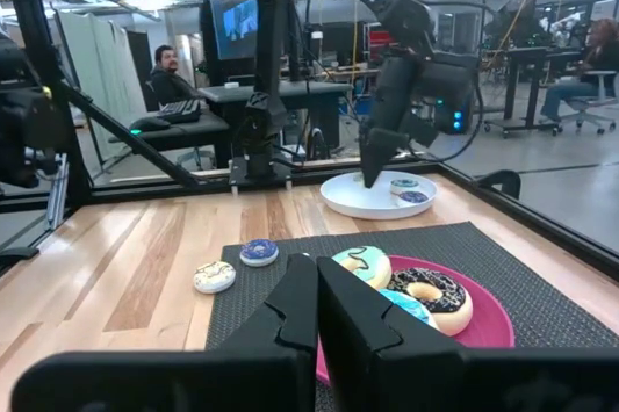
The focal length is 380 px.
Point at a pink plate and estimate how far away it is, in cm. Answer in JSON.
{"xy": [488, 332], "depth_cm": 31.3}
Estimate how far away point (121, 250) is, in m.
0.549
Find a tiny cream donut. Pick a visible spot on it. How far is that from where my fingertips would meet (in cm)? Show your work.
Where the fingertips would meet: pixel (316, 270), depth ≈ 10.9 cm
Tiny cream donut: pixel (216, 273), depth ≈ 43.8 cm
Forward = object depth − fingertip depth = 43.8 − 10.9 = 32.9 cm
Right of the fingertips ≈ -8.3 cm
Down from the fingertips ≈ 5.9 cm
Straight-line distance = √(forward² + right² + down²) = √(32.9² + (-8.3)² + 5.9²) = 34.4 cm
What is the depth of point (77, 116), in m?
0.728
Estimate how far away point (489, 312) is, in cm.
32.9
